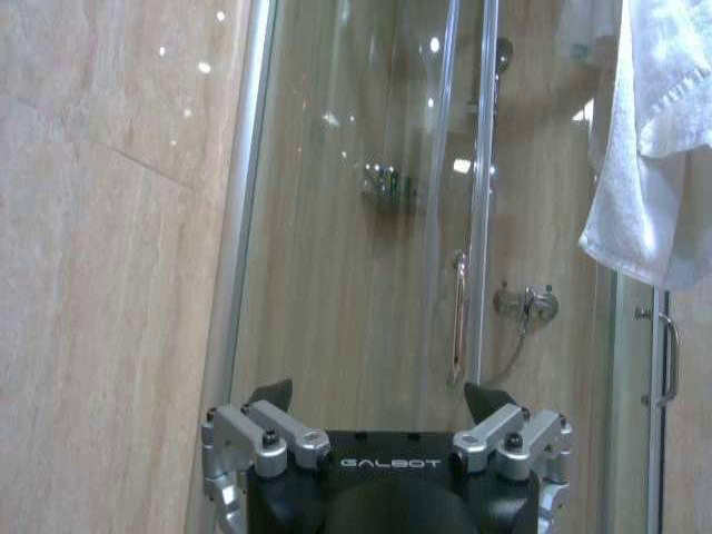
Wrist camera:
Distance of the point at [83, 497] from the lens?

0.44 metres

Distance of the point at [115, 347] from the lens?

0.47 metres

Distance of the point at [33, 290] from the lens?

0.39 metres

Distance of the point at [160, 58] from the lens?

0.52 metres

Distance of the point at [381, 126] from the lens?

0.62 metres

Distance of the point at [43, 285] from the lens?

0.40 metres

